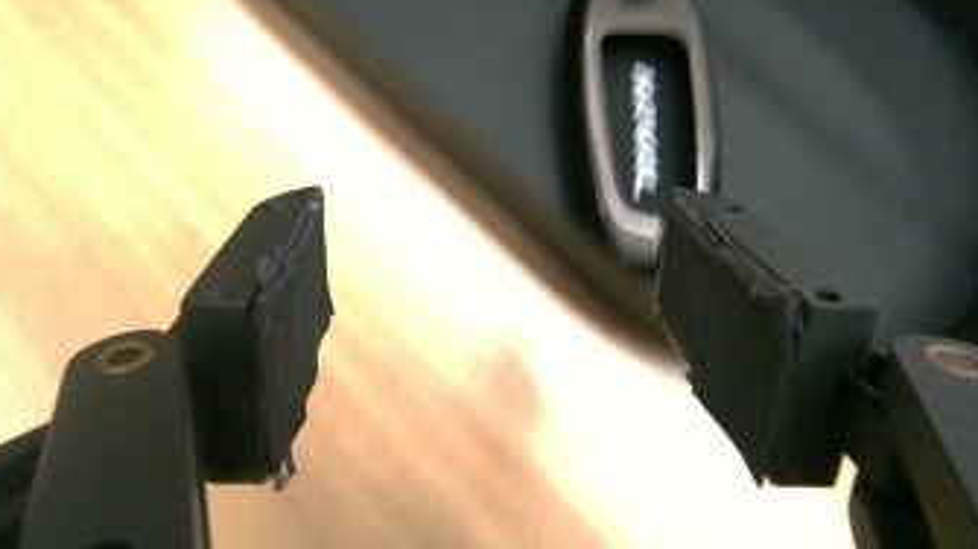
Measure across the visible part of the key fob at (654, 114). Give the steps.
Physical span ~ 3.7 cm
Edges: (584, 123), (714, 107)
Span in pixels = sqrt((714 - 584)**2 + (123 - 107)**2) = 131 px
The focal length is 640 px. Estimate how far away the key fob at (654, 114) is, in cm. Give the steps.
Distance = focal length * physical span / span in pixels = 640 * 3.7 / 131 = 18.1 cm
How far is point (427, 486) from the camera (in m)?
0.15
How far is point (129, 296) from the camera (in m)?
0.17
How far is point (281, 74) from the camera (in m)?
0.19
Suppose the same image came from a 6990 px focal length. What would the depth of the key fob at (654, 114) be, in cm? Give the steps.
Distance = focal length * physical span / span in pixels = 6990 * 3.7 / 131 = 197.4 cm
